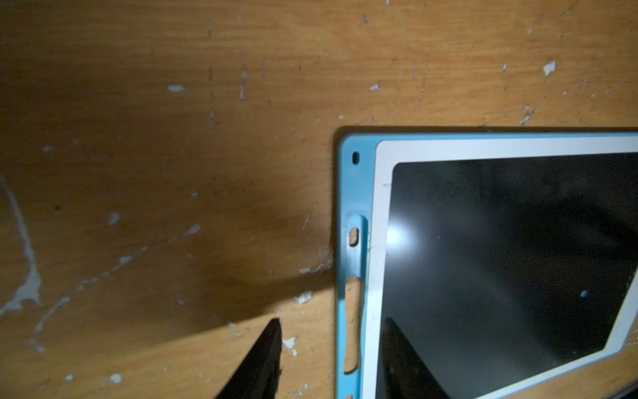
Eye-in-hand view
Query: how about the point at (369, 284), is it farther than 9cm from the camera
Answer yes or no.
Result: Yes
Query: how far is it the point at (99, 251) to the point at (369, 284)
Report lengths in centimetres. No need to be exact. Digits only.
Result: 11
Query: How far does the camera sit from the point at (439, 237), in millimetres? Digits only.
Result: 117
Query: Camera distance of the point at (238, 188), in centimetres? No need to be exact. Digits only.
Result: 9
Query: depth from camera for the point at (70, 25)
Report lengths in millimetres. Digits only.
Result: 63
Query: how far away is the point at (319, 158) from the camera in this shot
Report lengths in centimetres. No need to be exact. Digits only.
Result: 9
